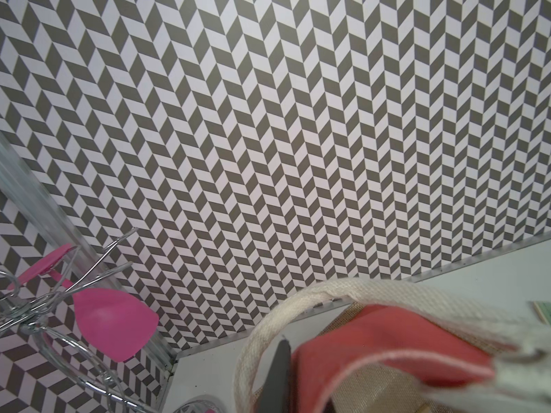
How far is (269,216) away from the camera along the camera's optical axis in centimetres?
43.8

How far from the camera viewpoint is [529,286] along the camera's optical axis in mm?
424

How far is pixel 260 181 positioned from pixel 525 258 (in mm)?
585

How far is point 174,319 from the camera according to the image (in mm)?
507

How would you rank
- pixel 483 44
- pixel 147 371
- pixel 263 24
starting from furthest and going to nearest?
pixel 147 371 > pixel 483 44 > pixel 263 24

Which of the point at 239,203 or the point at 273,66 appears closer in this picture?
the point at 273,66

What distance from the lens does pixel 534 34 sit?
0.361 m

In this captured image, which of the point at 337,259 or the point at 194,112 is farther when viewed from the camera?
the point at 337,259

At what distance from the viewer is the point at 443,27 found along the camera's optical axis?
1.144 ft

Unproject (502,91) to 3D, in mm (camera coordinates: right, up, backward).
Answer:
(382, 183, -390)

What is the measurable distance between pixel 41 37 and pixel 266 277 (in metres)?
0.478

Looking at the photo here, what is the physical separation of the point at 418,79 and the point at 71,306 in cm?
67.5

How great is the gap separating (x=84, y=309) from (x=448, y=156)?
0.630 metres

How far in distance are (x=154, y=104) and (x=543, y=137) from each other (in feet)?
2.243

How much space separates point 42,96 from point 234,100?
0.264 meters

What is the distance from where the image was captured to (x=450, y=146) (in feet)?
1.375

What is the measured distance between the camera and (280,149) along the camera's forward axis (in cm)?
39.5

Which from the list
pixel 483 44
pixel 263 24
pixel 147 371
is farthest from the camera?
pixel 147 371

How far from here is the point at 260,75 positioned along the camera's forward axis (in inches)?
13.91

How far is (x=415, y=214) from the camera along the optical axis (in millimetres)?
466

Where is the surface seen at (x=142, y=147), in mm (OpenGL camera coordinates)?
(-210, 86, -375)

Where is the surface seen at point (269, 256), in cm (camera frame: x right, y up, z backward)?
(-1.0, -9.7, -46.9)

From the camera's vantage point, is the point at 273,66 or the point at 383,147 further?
the point at 383,147
